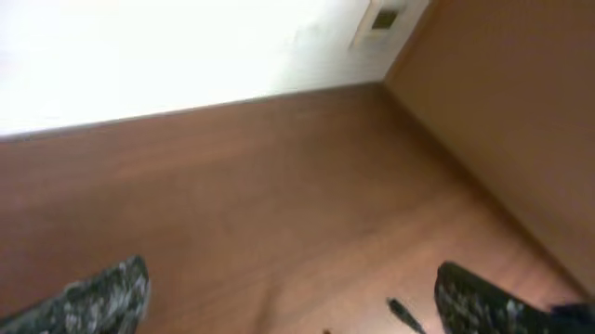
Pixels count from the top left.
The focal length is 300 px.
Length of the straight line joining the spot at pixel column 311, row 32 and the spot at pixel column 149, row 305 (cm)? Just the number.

61.9

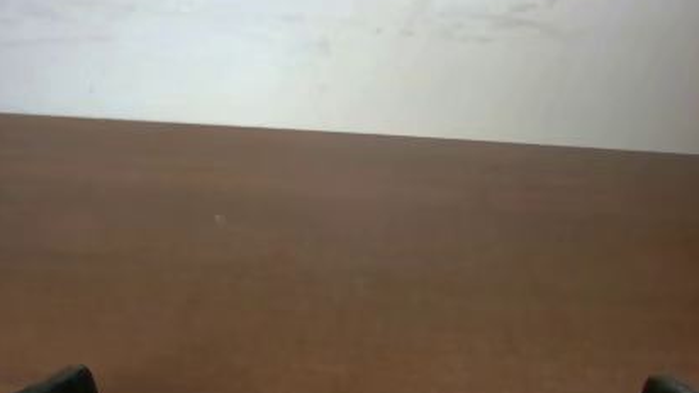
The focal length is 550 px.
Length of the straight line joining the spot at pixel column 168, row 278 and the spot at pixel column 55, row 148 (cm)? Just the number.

27.5

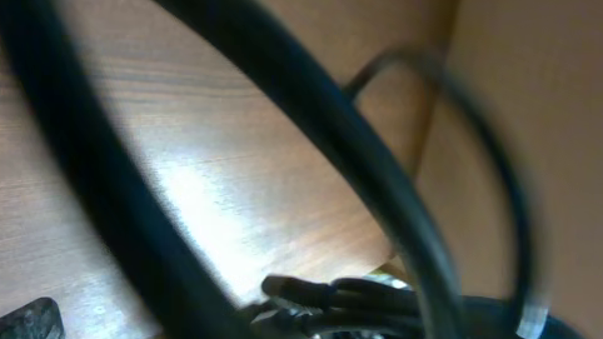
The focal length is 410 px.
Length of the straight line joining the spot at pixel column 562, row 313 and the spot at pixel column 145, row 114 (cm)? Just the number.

82.2

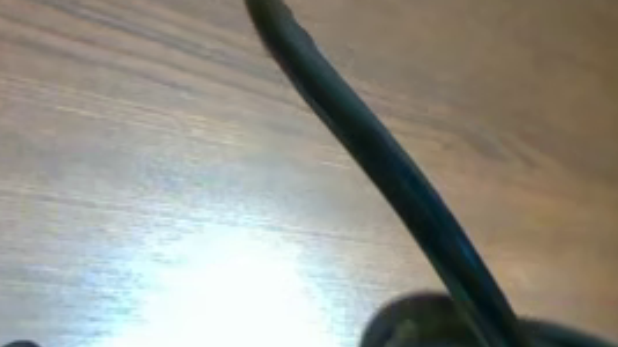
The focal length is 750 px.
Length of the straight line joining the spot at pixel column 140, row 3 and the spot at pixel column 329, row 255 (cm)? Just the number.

19.8

